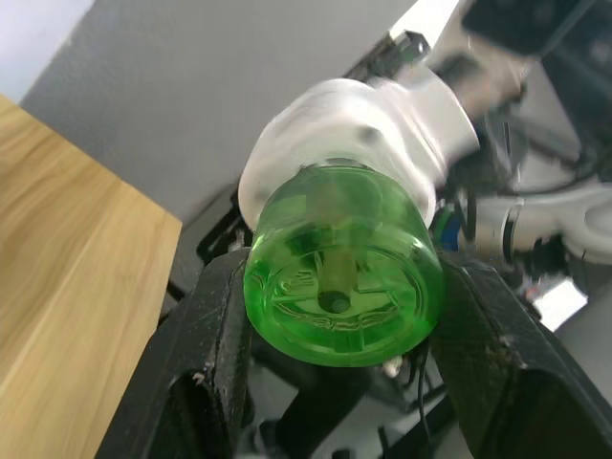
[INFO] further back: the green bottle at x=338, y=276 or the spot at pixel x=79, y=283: The spot at pixel x=79, y=283
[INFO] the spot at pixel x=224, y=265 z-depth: 8.3 cm
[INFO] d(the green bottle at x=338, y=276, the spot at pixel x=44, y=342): 30.5 cm
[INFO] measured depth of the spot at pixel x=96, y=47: 60.9 cm
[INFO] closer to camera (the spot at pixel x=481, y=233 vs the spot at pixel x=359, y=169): The spot at pixel x=359, y=169
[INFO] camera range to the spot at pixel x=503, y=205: 31.4 cm
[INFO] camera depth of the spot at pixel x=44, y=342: 28.8 cm
